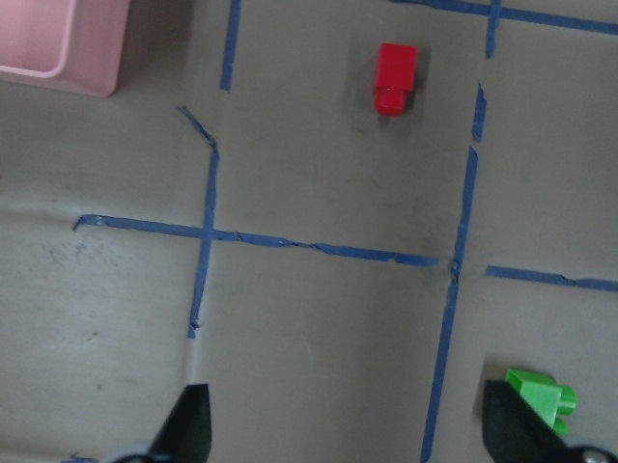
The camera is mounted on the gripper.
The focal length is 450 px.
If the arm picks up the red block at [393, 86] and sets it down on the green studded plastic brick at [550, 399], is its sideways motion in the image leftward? no
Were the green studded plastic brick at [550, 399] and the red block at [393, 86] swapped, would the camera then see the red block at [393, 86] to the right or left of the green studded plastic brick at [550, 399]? right
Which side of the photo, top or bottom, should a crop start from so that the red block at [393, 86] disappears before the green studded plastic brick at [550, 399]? top
